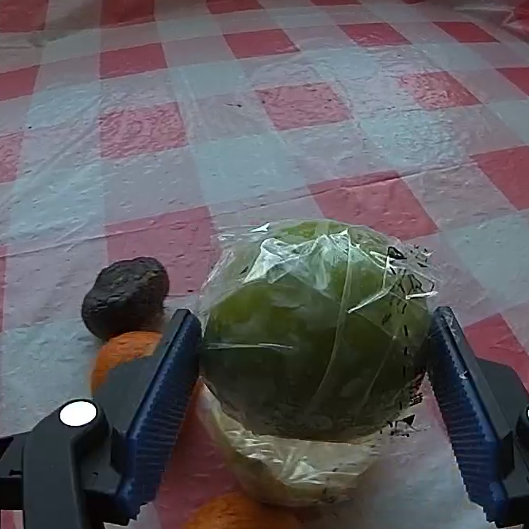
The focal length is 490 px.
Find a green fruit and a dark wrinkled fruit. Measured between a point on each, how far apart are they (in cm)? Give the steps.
Green fruit: pixel (318, 318), depth: about 10.1 cm
Dark wrinkled fruit: pixel (128, 293), depth: about 18.0 cm
Difference in the image plane: about 7.4 cm
Depth difference = 18.0 - 10.1 = 7.9 cm
Straight-line distance = sqrt(difference in the image plane^2 + depth difference^2) = sqrt(7.4^2 + 7.9^2) = 10.8 cm
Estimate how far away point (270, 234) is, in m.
0.119
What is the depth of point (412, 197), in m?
0.278
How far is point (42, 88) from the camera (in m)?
0.345
